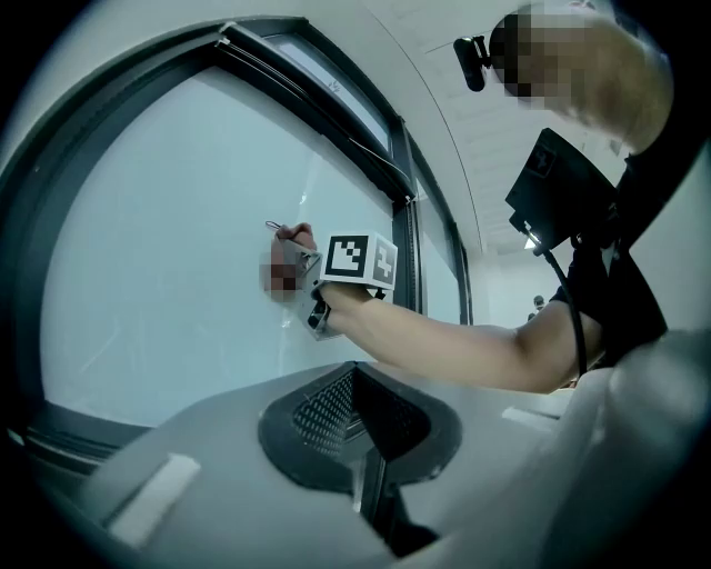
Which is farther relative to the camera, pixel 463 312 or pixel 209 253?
pixel 463 312

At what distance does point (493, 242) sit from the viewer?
8.784 feet

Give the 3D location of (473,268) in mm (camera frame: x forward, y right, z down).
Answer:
(2827, 2257, -264)

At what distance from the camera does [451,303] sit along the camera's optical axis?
4.723 feet

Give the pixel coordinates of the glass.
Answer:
[156, 289]

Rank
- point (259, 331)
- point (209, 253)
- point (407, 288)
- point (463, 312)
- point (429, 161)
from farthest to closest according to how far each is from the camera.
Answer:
point (463, 312) → point (429, 161) → point (407, 288) → point (259, 331) → point (209, 253)

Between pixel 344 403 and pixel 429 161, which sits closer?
pixel 344 403

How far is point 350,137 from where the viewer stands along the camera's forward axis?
411mm

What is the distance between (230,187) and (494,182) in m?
2.51

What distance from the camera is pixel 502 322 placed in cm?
233.8

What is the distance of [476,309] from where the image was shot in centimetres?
258.9

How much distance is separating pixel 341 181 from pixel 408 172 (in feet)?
1.73

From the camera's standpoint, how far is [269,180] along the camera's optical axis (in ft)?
0.99

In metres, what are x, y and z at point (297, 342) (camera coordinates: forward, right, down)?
(0.310, -0.116, 0.120)

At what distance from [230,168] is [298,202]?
0.16m

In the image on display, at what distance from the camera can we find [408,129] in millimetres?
1086

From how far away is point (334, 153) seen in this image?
1.537 feet

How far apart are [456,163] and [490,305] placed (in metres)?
2.44
